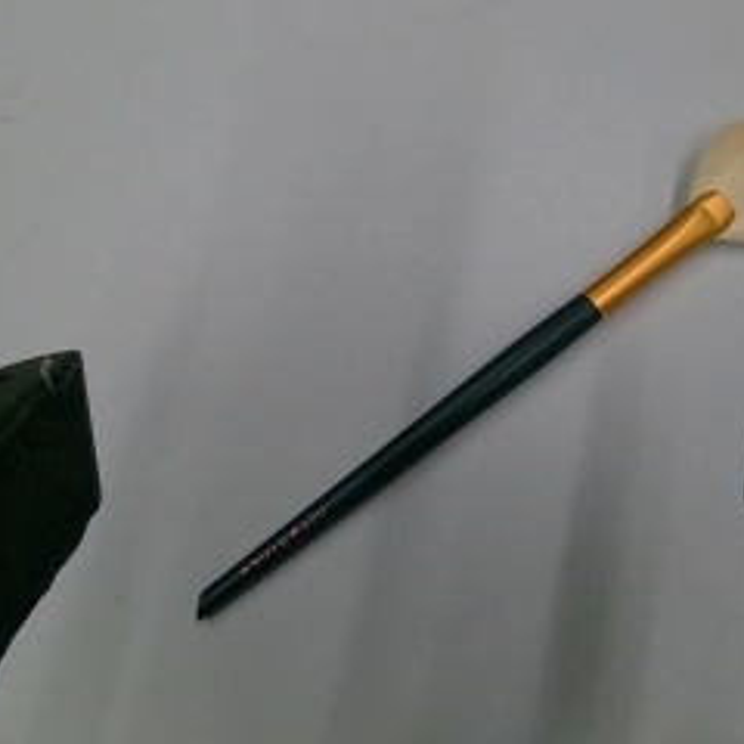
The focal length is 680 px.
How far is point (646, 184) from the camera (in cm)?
15.3
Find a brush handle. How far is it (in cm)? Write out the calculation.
Position in the image: (575, 317)
Endpoints: (199, 607), (592, 305)
Size in pixels = sqrt((592 - 199)^2 + (607 - 305)^2) = 496 px
Physical size: about 10.8 cm
Depth = focal length * physical size / size in pixels = 680 * 10.8 / 496 = 14.8 cm
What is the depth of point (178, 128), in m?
0.184
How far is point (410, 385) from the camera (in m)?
0.154
